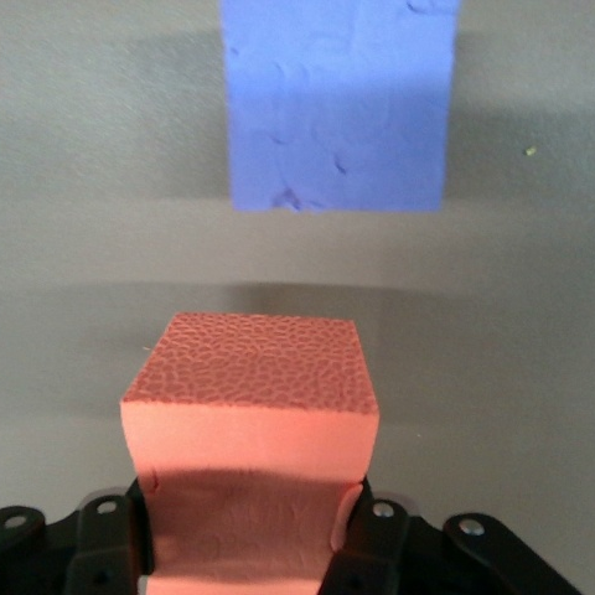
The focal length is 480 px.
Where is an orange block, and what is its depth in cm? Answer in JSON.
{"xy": [249, 412], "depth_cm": 11.0}
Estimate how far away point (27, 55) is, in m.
0.181
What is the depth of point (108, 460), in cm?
24.8
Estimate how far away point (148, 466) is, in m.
0.117
